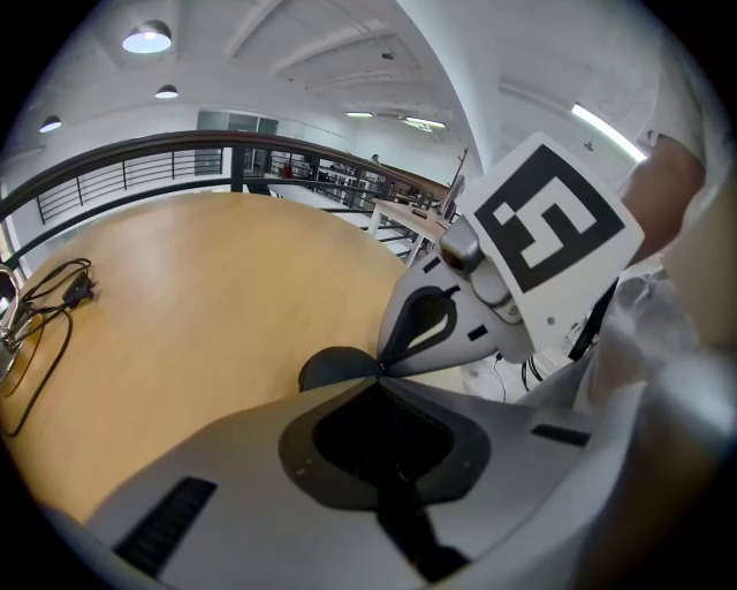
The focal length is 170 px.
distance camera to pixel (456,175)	1.89 meters
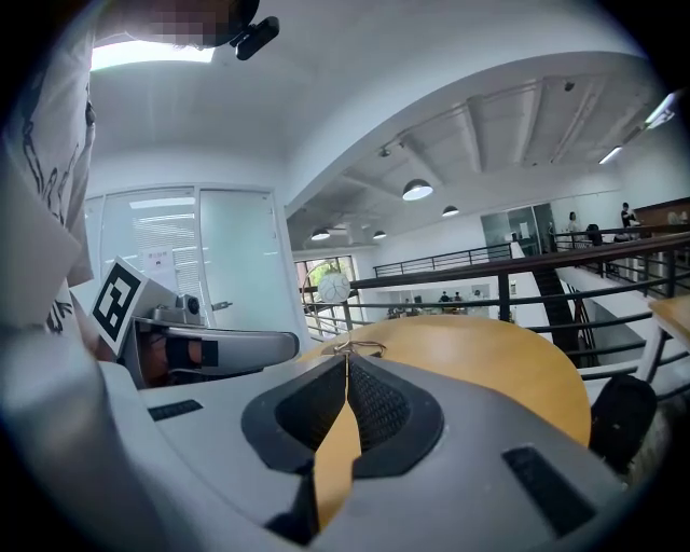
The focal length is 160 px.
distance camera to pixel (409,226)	6.09 meters
